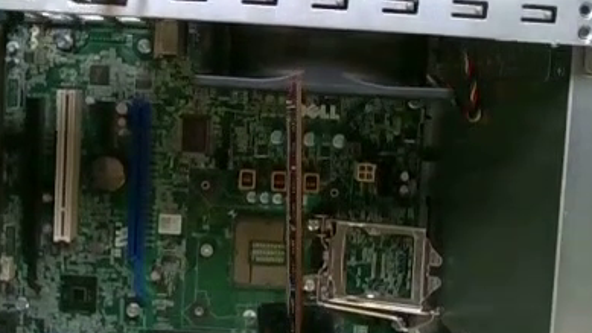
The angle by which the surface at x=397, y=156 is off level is 2 deg.
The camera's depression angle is 82 deg.
